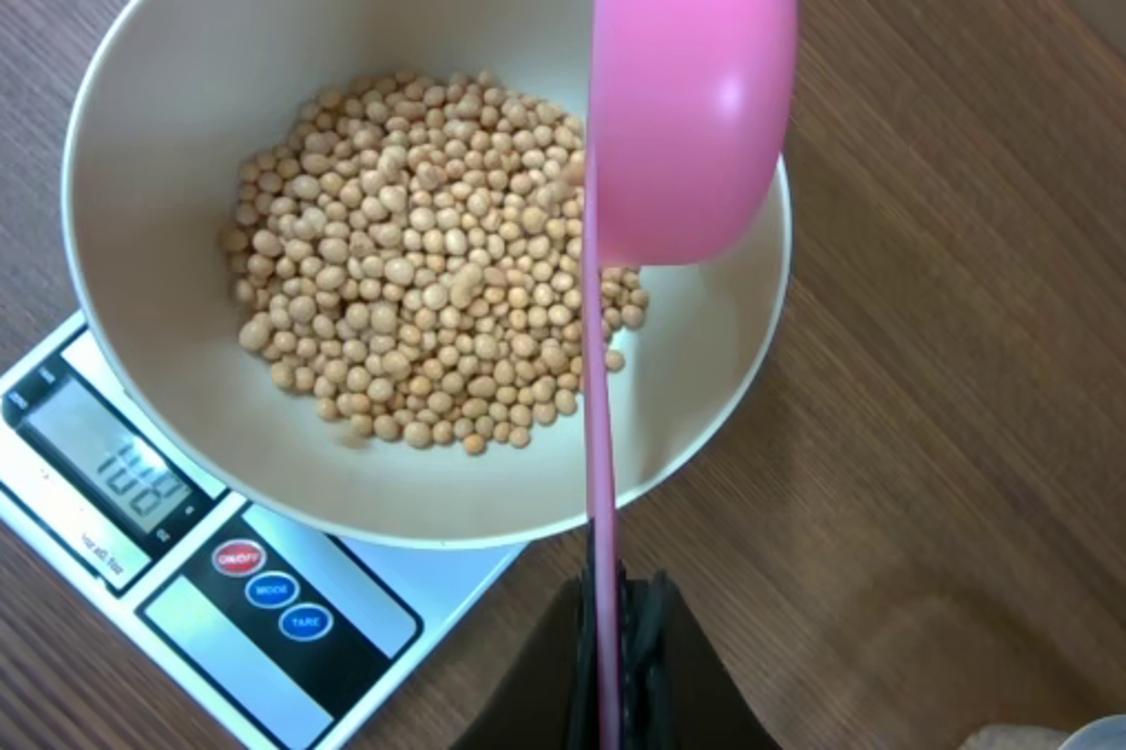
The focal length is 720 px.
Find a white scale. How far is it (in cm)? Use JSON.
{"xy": [284, 616], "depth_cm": 21.9}
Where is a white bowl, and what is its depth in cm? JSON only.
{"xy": [251, 27], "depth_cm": 18.7}
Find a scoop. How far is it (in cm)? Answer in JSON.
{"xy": [697, 9], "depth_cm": 10.4}
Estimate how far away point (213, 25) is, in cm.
17.8
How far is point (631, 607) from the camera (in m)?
0.08
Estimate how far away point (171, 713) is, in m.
0.22
